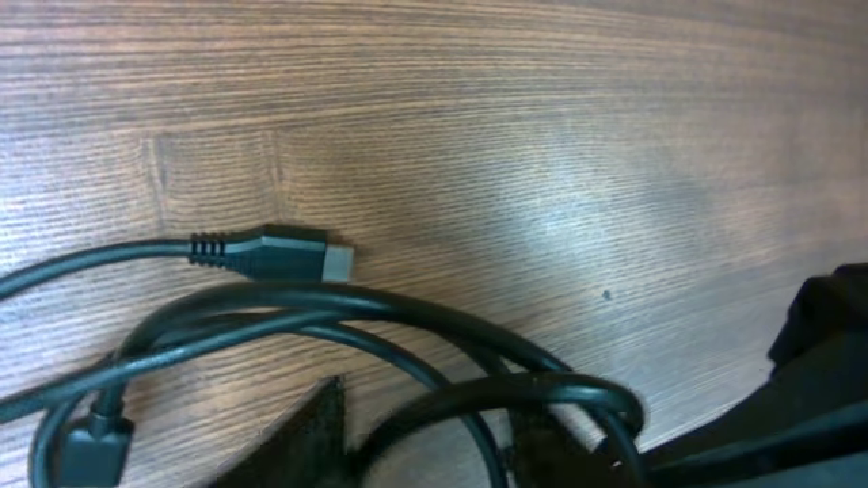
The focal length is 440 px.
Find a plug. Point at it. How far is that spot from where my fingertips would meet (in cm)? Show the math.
Where the fingertips would meet: at (430, 401), depth ≈ 9.5 cm
Plug: at (275, 251), depth ≈ 14.6 cm
Ahead = object depth − fingertip depth = 14.6 − 9.5 = 5.1 cm
Right of the fingertips ≈ -5.2 cm
Down from the fingertips ≈ -3.2 cm
Total distance = √(ahead² + right² + down²) = √(5.1² + (-5.2)² + (-3.2)²) = 8.0 cm
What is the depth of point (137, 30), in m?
0.135
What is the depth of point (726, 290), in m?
0.271
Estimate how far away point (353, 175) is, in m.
0.166
